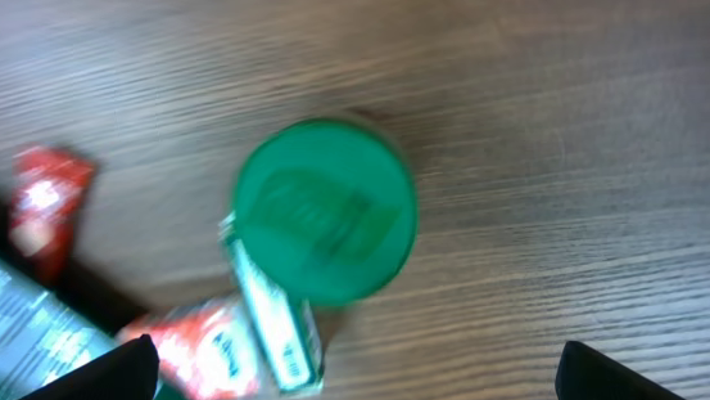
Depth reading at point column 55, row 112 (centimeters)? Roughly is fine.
23 centimetres.
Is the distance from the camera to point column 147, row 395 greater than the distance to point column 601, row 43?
No.
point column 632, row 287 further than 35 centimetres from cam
No.
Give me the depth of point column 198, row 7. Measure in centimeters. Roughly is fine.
21 centimetres.
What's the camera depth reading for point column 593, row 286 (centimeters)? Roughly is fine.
23 centimetres.
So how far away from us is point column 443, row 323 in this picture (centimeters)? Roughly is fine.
24 centimetres.
